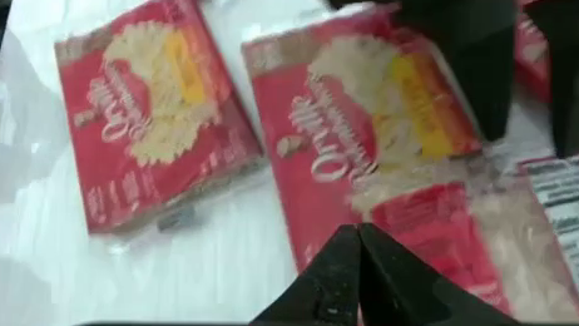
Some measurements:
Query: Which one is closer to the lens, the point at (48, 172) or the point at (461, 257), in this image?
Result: point at (461, 257)
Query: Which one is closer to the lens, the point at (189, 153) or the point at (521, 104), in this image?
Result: point at (521, 104)
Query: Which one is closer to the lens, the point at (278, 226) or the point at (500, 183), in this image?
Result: point at (500, 183)
